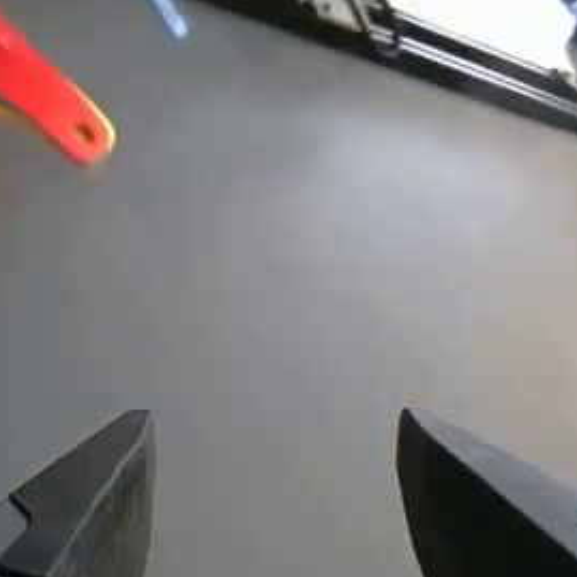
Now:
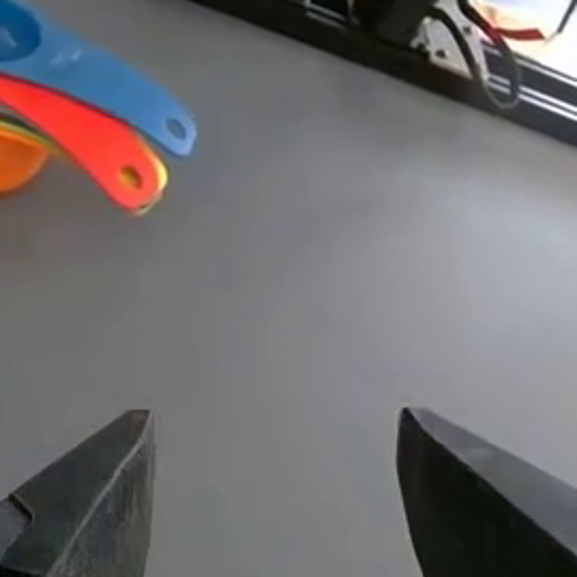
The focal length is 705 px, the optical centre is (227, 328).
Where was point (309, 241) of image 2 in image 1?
[238, 190]
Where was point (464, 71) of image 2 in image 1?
[350, 24]
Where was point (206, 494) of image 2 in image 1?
[191, 426]
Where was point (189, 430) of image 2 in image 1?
[165, 371]
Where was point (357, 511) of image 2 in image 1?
[320, 425]
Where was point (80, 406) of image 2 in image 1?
[62, 360]
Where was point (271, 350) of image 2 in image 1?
[222, 292]
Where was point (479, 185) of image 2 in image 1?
[374, 129]
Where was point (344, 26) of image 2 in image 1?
out of view
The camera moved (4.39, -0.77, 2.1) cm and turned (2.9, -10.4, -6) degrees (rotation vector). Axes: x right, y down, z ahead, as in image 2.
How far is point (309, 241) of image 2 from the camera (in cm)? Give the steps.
In image 1: (238, 190)
Lens distortion: small
Corrected for the turn = (238, 190) rotated by (-2.9, 10.4, 6) degrees = (380, 233)
Parallax in x = 380 − 309 = 71 px
Pixels from centre = 380 − 227 = 153 px
Depth = (focal length × move right − pixels from centre × move ahead) / parallax = (705 × 4.39 − 153 × 2.1) / 71 = (3094.95 − 321.3) / 71 = 2773.65 / 71 = 39.1 cm
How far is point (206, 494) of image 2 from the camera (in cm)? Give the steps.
In image 1: (191, 426)
Lens distortion: small
Corrected for the turn = (191, 426) rotated by (-2.9, 10.4, 6) degrees = (307, 466)
Parallax in x = 307 − 206 = 101 px
Pixels from centre = 307 − 227 = 80 px
Depth = (focal length × move right − pixels from centre × move ahead) / parallax = (705 × 4.39 − 80 × 2.1) / 101 = (3094.95 − 168) / 101 = 2926.95 / 101 = 29.0 cm
